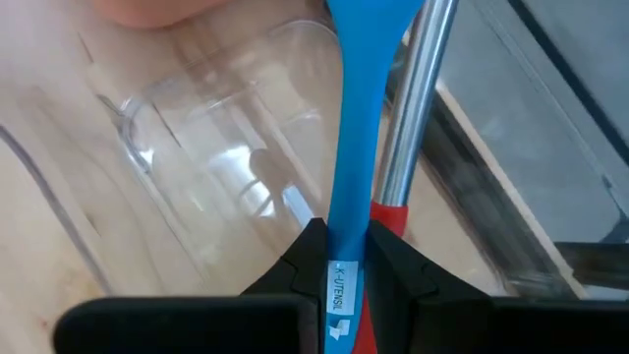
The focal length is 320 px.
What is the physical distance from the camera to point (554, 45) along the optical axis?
4.845 ft

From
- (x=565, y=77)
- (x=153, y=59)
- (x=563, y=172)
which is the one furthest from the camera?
(x=565, y=77)

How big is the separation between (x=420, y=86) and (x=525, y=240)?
14.2cm

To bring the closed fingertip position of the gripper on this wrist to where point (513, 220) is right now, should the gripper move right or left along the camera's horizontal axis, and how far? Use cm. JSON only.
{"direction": "right", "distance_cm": 11.5}

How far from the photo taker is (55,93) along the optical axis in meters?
0.168

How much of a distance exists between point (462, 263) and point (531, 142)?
4.05 inches

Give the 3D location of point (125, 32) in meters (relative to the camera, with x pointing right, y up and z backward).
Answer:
(-0.109, 0.083, -0.182)

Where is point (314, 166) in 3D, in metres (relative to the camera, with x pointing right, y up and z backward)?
(-0.001, 0.007, -0.190)

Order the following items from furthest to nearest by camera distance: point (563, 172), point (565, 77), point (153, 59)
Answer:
point (565, 77)
point (563, 172)
point (153, 59)

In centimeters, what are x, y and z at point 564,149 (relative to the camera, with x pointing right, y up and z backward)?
(18.1, 2.1, -23.2)

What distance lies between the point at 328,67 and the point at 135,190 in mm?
134

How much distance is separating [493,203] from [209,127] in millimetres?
180

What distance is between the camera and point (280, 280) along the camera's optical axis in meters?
0.064

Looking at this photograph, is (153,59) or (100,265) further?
(153,59)

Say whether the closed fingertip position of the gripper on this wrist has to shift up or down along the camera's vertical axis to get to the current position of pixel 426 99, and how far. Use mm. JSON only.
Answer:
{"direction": "up", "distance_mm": 49}

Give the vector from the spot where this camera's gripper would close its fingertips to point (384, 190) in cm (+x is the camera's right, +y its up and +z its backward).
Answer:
(1.8, 1.4, -2.4)

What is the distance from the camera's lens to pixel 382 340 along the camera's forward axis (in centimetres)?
7.7

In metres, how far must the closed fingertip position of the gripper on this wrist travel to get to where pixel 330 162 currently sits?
0.088

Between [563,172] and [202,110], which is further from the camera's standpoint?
[563,172]

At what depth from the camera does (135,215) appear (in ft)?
0.541

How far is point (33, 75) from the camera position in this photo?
0.168 m

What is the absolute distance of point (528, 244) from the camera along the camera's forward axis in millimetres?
201

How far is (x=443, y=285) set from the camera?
0.206ft

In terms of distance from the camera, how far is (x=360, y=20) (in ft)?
0.268

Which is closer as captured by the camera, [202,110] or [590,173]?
[202,110]

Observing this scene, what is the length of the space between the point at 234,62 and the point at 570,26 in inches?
76.74

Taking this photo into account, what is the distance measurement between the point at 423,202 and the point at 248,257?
0.365 ft
